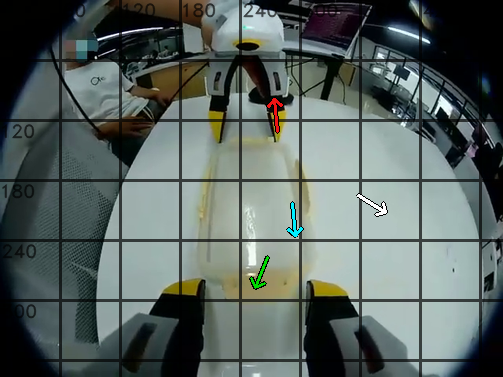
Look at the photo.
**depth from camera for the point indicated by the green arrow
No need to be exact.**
5 inches

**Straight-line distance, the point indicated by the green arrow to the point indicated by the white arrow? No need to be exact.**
8 inches

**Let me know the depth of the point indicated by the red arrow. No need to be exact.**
7 inches

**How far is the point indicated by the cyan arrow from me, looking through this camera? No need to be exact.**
6 inches

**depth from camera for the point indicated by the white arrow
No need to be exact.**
7 inches

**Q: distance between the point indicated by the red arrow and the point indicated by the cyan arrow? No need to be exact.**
7 inches

